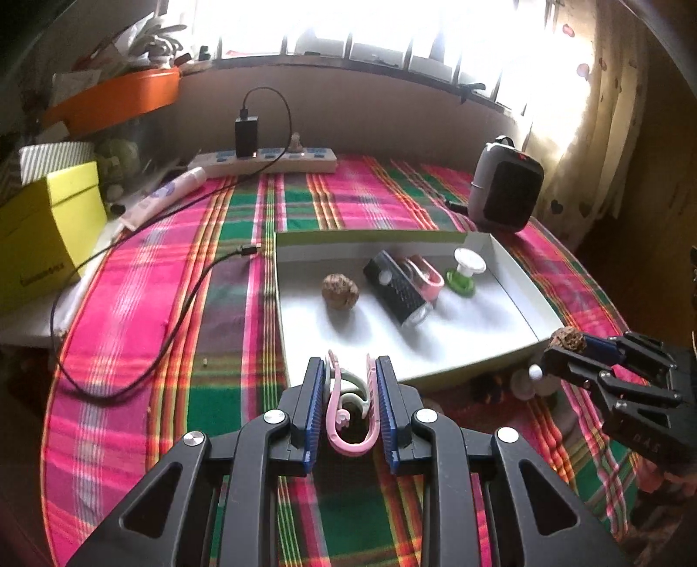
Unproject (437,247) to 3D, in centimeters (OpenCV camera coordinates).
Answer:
(9.6, -5.2, 27.6)

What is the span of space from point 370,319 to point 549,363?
0.140 m

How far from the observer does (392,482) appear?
130mm

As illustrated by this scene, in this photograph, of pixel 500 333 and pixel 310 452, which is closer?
pixel 310 452

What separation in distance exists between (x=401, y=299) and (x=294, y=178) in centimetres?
29.5

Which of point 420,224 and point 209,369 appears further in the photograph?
point 420,224

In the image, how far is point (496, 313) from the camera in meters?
0.239

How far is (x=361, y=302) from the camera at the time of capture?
224 millimetres

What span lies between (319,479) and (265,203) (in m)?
0.312

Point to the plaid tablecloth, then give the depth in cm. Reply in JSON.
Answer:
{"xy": [120, 309], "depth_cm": 17.7}

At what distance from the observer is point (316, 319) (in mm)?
204

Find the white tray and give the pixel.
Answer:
(514, 345)

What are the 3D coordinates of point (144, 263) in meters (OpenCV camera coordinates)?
(-0.212, -0.034, 0.218)

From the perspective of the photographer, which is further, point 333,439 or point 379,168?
point 379,168

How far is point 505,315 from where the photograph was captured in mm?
239

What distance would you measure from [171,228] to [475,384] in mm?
350

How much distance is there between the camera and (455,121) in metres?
0.542

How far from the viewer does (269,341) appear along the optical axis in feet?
0.613

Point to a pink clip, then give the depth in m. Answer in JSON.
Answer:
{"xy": [343, 415], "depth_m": 0.107}

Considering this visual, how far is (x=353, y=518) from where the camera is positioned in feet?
0.368
